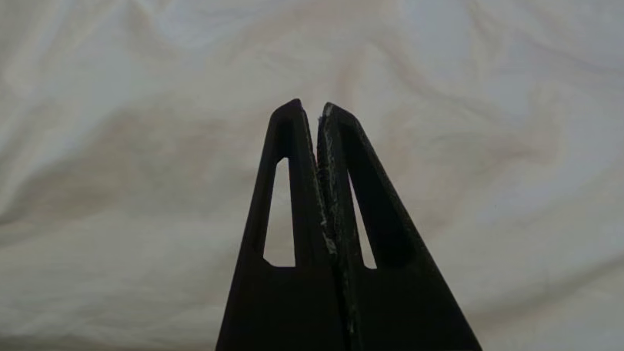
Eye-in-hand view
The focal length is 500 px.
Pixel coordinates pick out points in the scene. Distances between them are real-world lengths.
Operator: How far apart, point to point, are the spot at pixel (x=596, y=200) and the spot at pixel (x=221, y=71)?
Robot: 0.226 metres
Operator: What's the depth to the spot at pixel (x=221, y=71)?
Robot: 0.298 metres
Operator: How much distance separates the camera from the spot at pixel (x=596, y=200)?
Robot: 0.284 metres
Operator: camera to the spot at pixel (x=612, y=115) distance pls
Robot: 0.313 metres
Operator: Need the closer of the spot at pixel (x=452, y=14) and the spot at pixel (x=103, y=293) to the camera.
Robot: The spot at pixel (x=103, y=293)
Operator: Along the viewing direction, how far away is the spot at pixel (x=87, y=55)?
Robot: 0.306 metres
